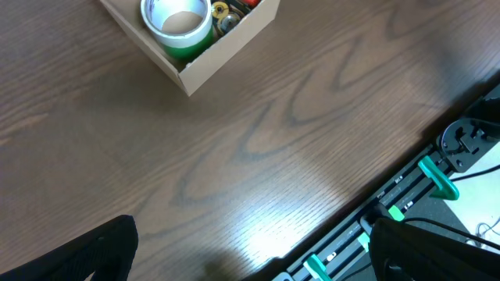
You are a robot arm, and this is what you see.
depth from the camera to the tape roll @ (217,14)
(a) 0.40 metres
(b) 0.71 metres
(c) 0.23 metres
a
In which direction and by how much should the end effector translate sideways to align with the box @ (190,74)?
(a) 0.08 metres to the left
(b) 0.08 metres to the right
a
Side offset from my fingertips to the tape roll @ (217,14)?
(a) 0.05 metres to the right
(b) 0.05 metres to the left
b
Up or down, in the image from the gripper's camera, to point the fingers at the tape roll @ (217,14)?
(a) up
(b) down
a
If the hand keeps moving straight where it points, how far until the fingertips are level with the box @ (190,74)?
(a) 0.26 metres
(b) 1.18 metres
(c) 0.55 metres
a
